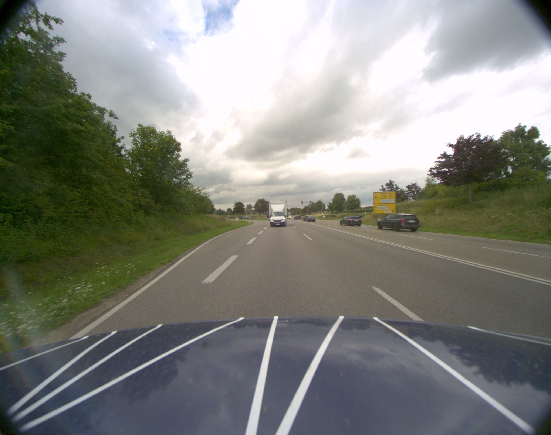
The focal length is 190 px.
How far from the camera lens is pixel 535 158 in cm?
2290

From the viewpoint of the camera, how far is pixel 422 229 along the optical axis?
16227mm

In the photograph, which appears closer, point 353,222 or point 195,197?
point 353,222

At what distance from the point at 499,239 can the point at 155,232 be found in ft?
78.0

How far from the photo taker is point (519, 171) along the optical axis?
22812mm

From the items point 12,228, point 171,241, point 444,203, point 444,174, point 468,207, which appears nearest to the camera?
point 12,228

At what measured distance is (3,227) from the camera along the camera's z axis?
20.3 feet

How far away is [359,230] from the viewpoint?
20355mm

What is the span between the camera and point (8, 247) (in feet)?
19.2

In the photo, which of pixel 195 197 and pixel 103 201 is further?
pixel 195 197

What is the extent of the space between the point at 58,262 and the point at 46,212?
6.79ft

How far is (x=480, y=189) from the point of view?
2590cm

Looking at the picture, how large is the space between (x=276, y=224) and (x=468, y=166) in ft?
71.6

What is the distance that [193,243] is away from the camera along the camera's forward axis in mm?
12616

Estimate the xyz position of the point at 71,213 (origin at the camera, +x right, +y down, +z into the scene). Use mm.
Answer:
(-9129, -290, 8615)

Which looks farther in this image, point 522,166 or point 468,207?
point 522,166

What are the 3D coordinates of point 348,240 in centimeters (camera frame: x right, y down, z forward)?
(457, 132, 1221)

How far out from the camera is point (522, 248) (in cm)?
919

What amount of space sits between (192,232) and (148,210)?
427cm

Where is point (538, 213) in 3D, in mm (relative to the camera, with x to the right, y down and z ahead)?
(19255, -443, 14242)

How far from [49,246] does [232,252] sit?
617 centimetres

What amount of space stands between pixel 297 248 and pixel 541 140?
37.3m

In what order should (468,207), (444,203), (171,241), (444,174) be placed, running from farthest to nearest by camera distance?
(444,203) > (444,174) > (468,207) > (171,241)
